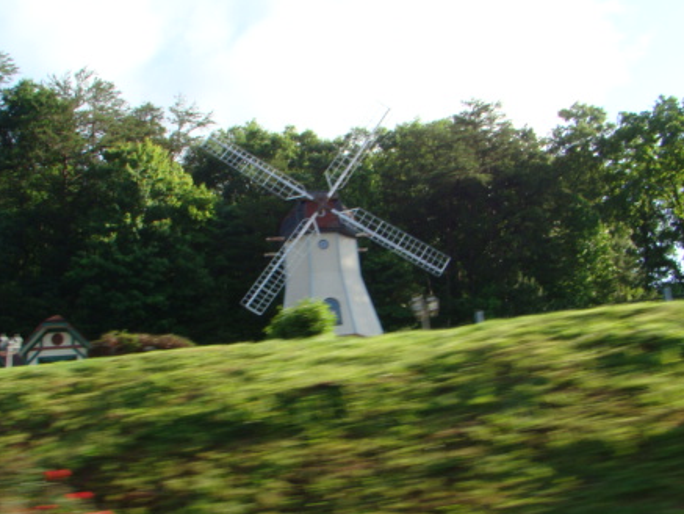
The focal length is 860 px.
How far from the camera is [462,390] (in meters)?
5.76

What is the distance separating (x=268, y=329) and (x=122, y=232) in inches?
1387

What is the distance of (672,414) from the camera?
4975mm

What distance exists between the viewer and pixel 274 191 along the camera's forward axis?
4200cm

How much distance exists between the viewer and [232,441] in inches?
224

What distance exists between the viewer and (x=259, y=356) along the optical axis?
7304 millimetres

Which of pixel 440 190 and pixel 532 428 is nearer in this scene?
pixel 532 428

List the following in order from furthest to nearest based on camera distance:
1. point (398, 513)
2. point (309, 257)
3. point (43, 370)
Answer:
1. point (309, 257)
2. point (43, 370)
3. point (398, 513)

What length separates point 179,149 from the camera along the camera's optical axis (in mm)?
66466

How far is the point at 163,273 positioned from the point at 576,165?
24.5 meters

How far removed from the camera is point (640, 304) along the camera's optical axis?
723 centimetres

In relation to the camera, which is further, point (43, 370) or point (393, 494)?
point (43, 370)

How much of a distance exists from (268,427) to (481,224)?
1801 inches

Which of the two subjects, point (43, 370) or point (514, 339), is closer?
point (514, 339)

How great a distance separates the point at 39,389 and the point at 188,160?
5796 centimetres

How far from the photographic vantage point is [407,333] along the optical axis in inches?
324

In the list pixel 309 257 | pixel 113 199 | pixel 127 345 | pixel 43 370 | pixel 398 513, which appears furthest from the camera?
pixel 113 199

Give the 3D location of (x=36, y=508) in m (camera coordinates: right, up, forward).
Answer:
(-1.78, -1.46, 4.93)

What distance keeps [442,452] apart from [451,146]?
152 feet

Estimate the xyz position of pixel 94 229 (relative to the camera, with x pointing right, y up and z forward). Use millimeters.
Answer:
(-13174, 1458, 45259)

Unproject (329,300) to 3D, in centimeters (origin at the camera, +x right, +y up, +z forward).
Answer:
(-56, -192, 3813)

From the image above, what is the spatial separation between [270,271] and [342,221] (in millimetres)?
4057

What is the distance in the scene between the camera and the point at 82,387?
701 centimetres
